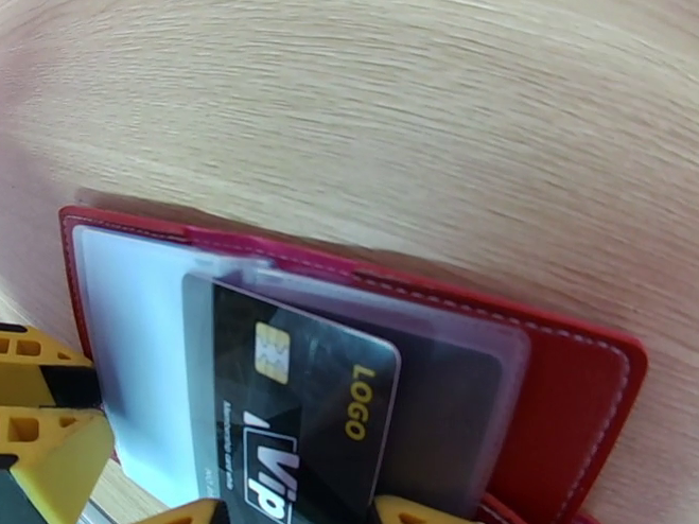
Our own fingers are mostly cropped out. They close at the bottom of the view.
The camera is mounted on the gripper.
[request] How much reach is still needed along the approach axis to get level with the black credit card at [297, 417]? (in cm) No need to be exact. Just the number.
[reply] 1
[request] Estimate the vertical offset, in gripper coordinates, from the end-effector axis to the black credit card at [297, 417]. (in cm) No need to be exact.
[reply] up by 2
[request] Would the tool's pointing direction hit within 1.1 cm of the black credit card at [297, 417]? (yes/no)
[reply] No
